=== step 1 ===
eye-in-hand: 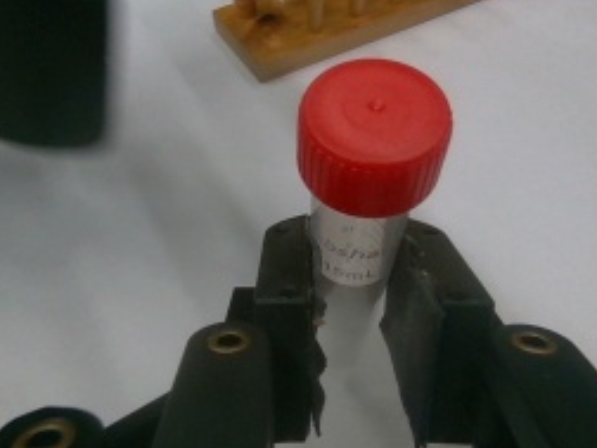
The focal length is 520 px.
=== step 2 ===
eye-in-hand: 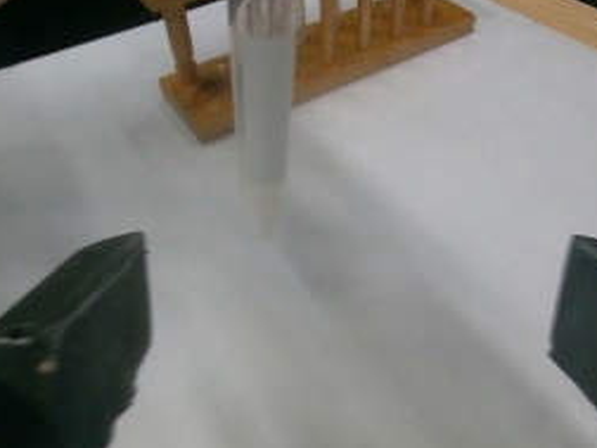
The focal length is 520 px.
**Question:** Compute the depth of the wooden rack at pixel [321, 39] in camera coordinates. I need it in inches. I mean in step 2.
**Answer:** 13.8 inches or so.

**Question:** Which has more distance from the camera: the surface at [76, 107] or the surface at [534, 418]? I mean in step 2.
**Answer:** The surface at [76, 107].

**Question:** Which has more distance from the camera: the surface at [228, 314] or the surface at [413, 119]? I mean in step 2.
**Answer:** Looks like the surface at [413, 119].

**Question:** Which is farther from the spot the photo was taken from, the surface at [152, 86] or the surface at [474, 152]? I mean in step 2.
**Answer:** I'd go with the surface at [152, 86].

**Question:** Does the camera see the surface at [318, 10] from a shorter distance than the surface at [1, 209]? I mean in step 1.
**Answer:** No.

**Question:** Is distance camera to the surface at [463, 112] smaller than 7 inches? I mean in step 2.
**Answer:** No.

